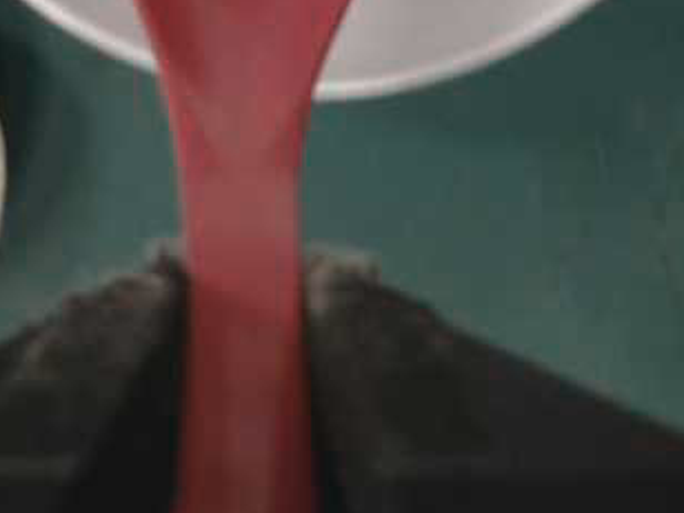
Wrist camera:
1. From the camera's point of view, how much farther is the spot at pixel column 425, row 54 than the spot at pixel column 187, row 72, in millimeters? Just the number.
84
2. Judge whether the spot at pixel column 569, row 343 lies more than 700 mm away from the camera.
No.
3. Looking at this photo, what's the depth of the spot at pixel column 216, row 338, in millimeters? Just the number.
150
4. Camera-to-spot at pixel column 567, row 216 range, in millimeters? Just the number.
321
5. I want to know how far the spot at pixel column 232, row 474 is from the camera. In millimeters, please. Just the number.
143
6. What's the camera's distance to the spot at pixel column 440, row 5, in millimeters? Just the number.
254
